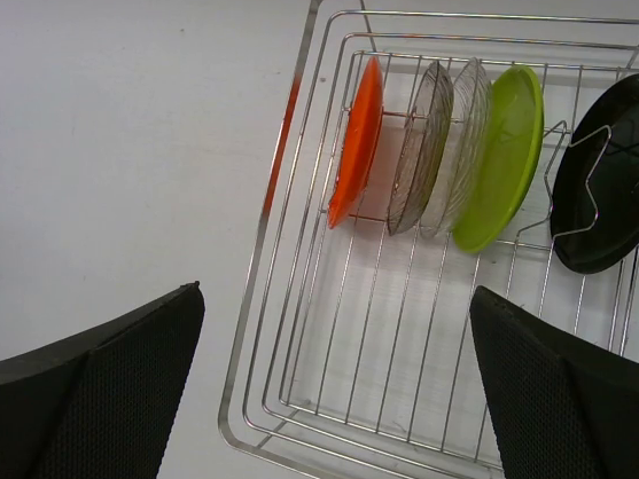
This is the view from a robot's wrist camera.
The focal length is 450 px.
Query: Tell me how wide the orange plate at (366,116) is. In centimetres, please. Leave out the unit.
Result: 2.4
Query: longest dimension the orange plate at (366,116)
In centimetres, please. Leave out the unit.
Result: 12.4
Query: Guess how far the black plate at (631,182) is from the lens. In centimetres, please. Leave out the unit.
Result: 30.6
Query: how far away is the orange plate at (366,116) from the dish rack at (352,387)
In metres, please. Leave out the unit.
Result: 0.262
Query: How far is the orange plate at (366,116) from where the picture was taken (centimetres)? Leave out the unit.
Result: 32.5
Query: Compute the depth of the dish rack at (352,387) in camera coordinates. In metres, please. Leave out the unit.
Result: 0.443
